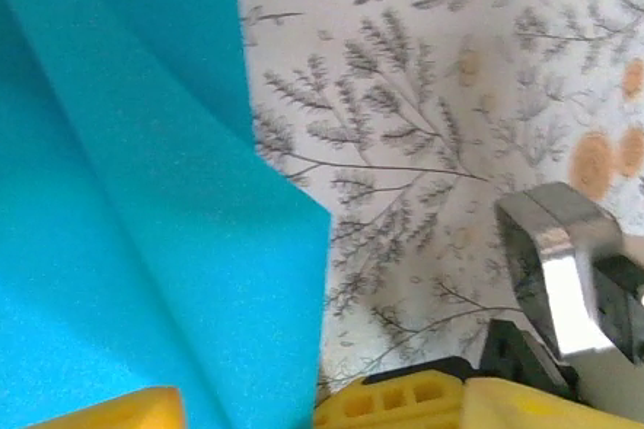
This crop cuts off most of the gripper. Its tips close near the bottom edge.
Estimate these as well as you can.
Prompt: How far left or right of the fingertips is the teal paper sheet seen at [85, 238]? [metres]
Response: 0.059 left

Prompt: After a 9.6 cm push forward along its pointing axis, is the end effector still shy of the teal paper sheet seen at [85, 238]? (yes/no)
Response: no

